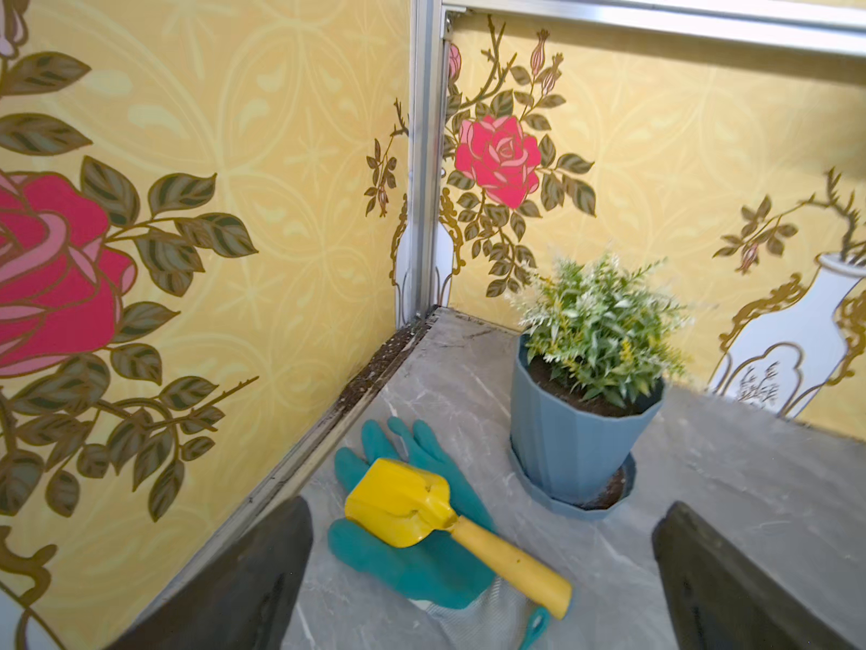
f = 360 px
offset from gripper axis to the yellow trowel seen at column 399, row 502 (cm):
6.4 left / 17.9 down
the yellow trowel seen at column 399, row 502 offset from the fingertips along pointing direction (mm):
143
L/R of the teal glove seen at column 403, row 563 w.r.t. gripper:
left
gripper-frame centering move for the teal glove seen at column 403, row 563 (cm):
5.5 left / 19.4 down
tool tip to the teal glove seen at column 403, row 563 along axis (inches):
4.1
